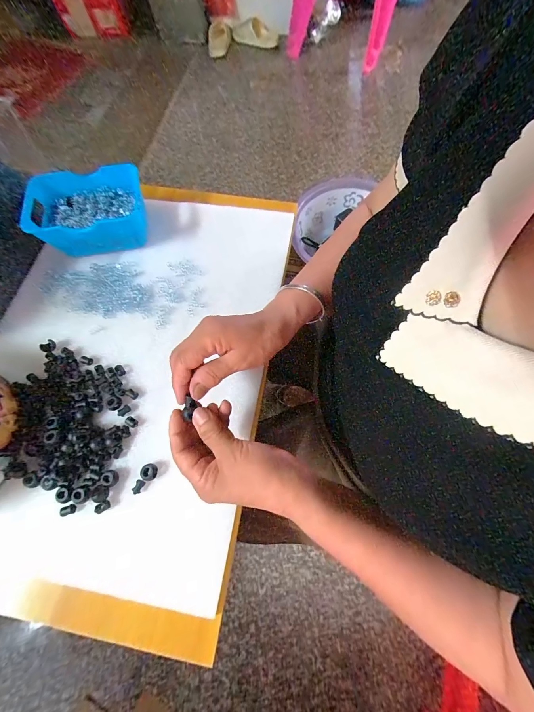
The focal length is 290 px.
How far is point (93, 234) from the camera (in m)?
0.387
